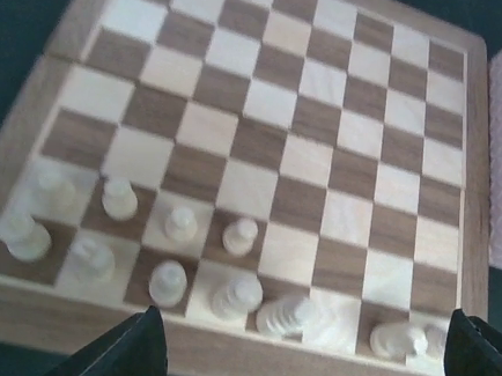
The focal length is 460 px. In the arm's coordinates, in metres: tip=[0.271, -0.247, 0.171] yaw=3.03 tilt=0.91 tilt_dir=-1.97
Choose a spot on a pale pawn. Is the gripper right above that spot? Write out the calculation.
Pale pawn: pixel (27, 240)
Where the gripper would land: (210, 363)
Gap right in the image ≈ -0.087 m
Gap up in the image ≈ 0.048 m
Image right, in the arm's axes = (cos(yaw), sin(yaw)) = (cos(3.03), sin(3.03)) = (-0.994, 0.111)
Image up, in the arm's axes = (-sin(yaw), cos(yaw)) = (-0.111, -0.994)
Move = gap right × image right + gap up × image up = -0.087 × (-0.994, 0.111) + 0.048 × (-0.111, -0.994) = (0.081, -0.057) m
Goal = tip + move = (0.271, -0.247) + (0.081, -0.057) = (0.352, -0.304) m
Distance to move = √(0.081² + (-0.057)²) = 0.099 m
Lined up (within 0.02 m)? 0.099 ≥ 0.02, so no
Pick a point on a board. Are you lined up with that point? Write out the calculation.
Board: pixel (224, 81)
Where the gripper would land: (210, 363)
Gap right in the image ≈ -0.006 m (measured parallel to the ground, though from here the point appears right of the landing spot)
Gap up in the image ≈ 0.158 m
Image right, in the arm's axes = (cos(yaw), sin(yaw)) = (cos(3.03), sin(3.03)) = (-0.994, 0.111)
Image up, in the arm's axes = (-sin(yaw), cos(yaw)) = (-0.111, -0.994)
Move = gap right × image right + gap up × image up = -0.006 × (-0.994, 0.111) + 0.158 × (-0.111, -0.994) = (-0.012, -0.158) m
Goal = tip + move = (0.271, -0.247) + (-0.012, -0.158) = (0.259, -0.405) m
Distance to move = √((-0.012)² + (-0.158)²) = 0.158 m
Lined up (within 0.02 m)? 0.158 ≥ 0.02, so no
